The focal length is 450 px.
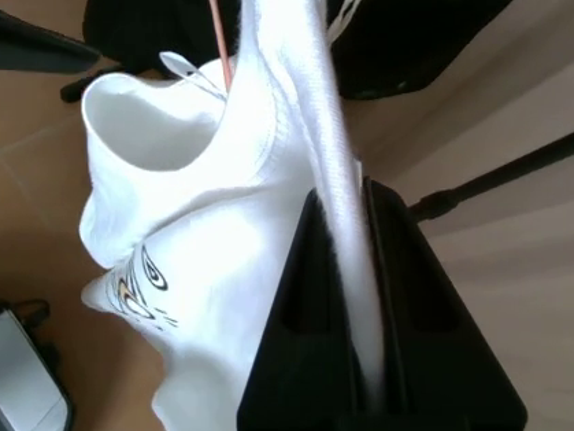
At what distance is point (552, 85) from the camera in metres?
0.730

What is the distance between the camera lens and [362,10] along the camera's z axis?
0.512m

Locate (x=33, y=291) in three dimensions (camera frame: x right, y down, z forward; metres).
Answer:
(-0.603, 0.182, 1.091)

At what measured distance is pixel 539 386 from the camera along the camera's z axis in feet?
3.990

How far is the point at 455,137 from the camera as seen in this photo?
1017mm

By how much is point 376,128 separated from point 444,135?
0.245 metres

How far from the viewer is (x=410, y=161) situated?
1.215m

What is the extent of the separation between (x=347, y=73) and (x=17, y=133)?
0.919 metres

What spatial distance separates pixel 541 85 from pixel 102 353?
1.132m

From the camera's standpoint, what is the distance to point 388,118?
1184 millimetres

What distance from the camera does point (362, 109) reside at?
1.242m

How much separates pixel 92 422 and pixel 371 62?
1023mm

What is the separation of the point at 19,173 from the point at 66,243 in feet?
0.677

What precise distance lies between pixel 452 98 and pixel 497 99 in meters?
0.123

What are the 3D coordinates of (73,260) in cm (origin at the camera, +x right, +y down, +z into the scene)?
(-53.2, 11.1, 113.9)

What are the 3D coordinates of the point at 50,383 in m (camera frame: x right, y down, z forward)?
(-0.439, 0.312, 0.847)

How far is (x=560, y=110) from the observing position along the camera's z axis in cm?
73.7

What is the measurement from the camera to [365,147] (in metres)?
1.323
